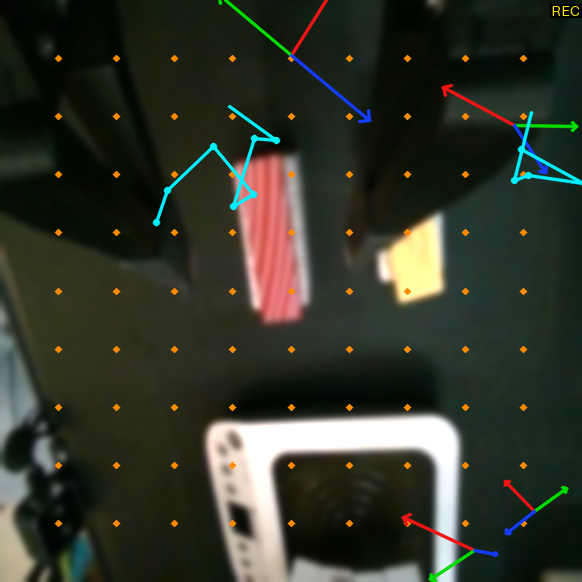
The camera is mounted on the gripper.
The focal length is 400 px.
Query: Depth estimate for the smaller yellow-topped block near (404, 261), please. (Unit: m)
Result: 0.212 metres
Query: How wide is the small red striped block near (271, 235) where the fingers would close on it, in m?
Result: 0.036 metres
